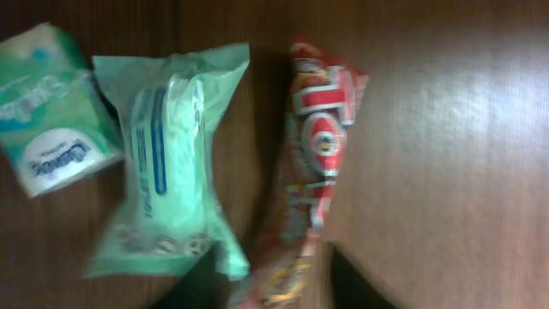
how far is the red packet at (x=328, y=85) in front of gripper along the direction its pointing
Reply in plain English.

Along the tool axis, the red packet at (x=328, y=85) sits beyond the tool tip by 6.5 centimeters.

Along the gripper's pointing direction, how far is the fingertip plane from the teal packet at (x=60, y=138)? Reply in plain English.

Ignoring sideways offset, the teal packet at (x=60, y=138) is ahead of the fingertips along the tool axis by 5.4 centimeters.

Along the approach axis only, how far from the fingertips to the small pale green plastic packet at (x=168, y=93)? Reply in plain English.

Along where the gripper points, the separation between its tips and the small pale green plastic packet at (x=168, y=93) is 4.9 centimeters.

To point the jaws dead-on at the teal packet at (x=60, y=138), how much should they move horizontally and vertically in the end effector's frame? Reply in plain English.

To point right at the teal packet at (x=60, y=138), I need to shift 10.4 centimeters left and 2.1 centimeters up.

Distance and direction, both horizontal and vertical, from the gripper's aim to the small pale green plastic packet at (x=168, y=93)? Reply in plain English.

Before approaching the small pale green plastic packet at (x=168, y=93), the arm must first move 4.5 centimeters left and 4.5 centimeters up.

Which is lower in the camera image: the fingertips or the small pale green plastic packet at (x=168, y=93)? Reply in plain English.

The fingertips are lower in the camera image.

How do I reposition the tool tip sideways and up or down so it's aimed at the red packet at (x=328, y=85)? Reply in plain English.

In the wrist camera view, aligning the jaws with the red packet at (x=328, y=85) takes a move of 2.7 centimeters right and 4.5 centimeters up.

